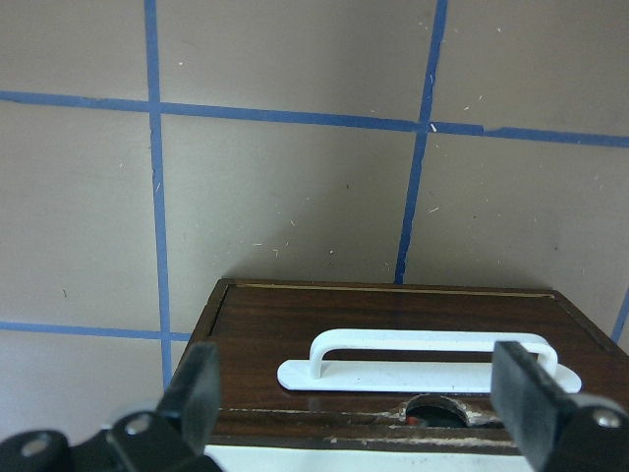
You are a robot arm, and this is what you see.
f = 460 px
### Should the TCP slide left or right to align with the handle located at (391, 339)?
right

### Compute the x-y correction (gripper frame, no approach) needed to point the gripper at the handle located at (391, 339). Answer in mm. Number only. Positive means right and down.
[31, 58]

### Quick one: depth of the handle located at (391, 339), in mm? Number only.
299

